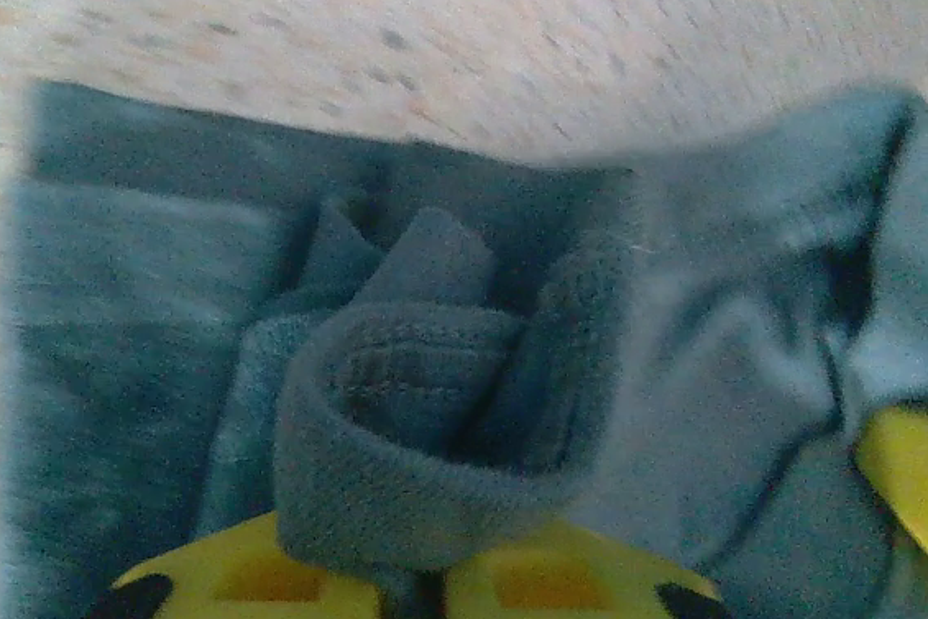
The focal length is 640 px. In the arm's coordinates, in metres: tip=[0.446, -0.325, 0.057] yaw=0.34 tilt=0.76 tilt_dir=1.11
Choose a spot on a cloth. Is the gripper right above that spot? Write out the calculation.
Cloth: pixel (426, 350)
Where the gripper would land: (301, 457)
Gap right in the image: about -0.004 m
Gap up in the image: about 0.025 m
Image right, in the arm's axes = (cos(yaw), sin(yaw)) = (cos(0.34), sin(0.34)) = (0.943, 0.333)
Image up, in the arm's axes = (-sin(yaw), cos(yaw)) = (-0.333, 0.943)
Move = gap right * image right + gap up * image up = -0.004 * (0.943, 0.333) + 0.025 * (-0.333, 0.943) = (-0.012, 0.022) m
New position = tip + move = (0.446, -0.325) + (-0.012, 0.022) = (0.434, -0.303) m
Distance to move = sqrt((-0.012)^2 + 0.022^2) = 0.025 m
Lined up (within 0.02 m)? 0.025 >= 0.02, so no
